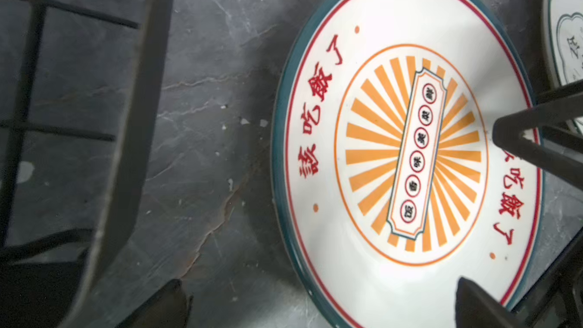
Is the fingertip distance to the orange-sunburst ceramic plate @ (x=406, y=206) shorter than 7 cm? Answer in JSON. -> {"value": false}
